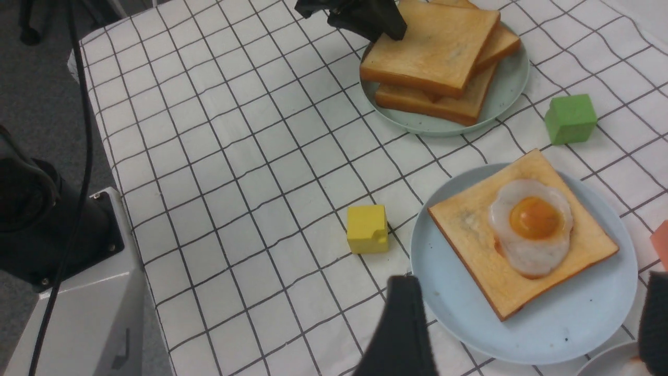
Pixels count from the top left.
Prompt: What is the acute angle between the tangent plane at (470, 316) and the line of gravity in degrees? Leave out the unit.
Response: 87

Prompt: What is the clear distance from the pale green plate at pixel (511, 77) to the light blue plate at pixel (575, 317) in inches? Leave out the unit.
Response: 2

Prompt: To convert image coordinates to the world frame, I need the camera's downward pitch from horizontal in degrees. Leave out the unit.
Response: 57

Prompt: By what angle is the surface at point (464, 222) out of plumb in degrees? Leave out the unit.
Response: 80

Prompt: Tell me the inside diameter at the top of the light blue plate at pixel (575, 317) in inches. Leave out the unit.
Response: 7

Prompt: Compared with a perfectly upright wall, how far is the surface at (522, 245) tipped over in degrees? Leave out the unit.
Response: 74

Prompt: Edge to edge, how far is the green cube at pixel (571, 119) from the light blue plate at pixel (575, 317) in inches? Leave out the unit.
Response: 2

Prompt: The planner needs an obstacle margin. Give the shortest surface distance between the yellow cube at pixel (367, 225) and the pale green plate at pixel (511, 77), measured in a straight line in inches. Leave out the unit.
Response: 4

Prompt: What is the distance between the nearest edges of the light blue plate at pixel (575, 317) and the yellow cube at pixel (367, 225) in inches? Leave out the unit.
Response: 1

